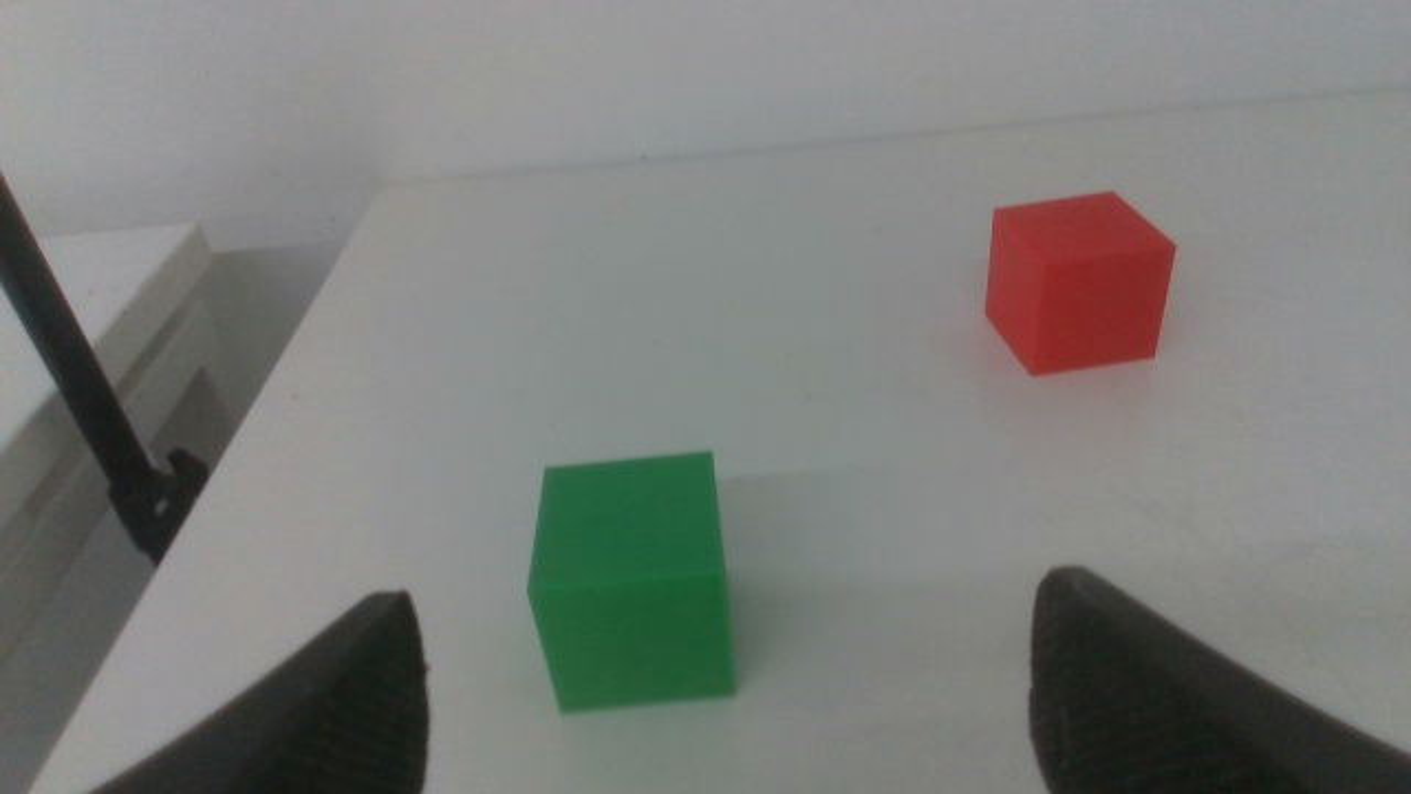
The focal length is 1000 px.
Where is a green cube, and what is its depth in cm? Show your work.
Location: (629, 605)
Edge pixels: (615, 461), (639, 702)
Size in pixels = √((639 - 615)² + (702 - 461)²) = 242 px
True size ≈ 6.8 cm
Depth = focal length × true size / size in pixels = 1000 × 6.8 / 242 = 28.1 cm
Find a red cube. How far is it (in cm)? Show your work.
Location: (1081, 254)
Edge pixels: (988, 295), (1169, 269)
Size in pixels = √((1169 - 988)² + (295 - 269)²) = 183 px
True size ≈ 7.3 cm
Depth = focal length × true size / size in pixels = 1000 × 7.3 / 183 = 39.9 cm
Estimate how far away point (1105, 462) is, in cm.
35.1
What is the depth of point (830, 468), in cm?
36.4
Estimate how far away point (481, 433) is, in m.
0.404
